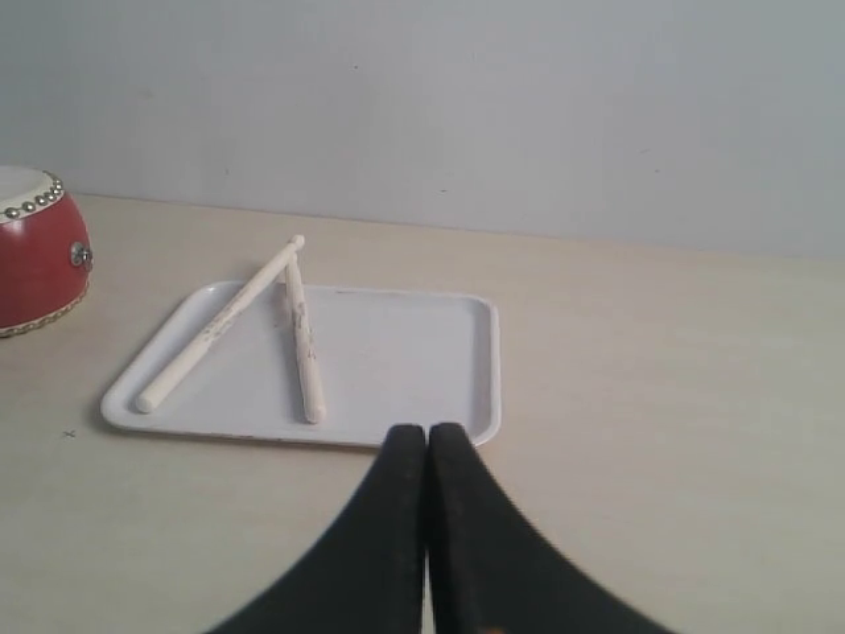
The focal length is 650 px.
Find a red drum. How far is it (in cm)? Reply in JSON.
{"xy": [45, 247], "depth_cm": 49.9}
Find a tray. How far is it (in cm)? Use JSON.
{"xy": [405, 357], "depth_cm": 49.4}
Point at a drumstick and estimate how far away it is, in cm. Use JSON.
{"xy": [209, 336], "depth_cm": 50.5}
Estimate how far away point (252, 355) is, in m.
0.494
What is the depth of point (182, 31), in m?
0.657
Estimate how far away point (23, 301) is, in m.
0.503
